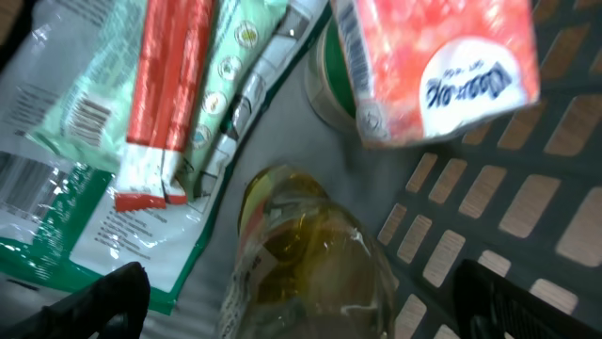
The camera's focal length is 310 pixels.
(1) If the barcode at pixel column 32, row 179 stays put, which way does the green lid go to reach it, right or left?
1) right
2) left
Solution: 2) left
(2) In the image, which vertical direction moves the gripper away from the green lid?
1) down
2) up
Solution: 1) down
(3) To put the barcode at the green lid, which way in the frame must it move? Choose up or down.
1) up
2) down
Solution: 1) up
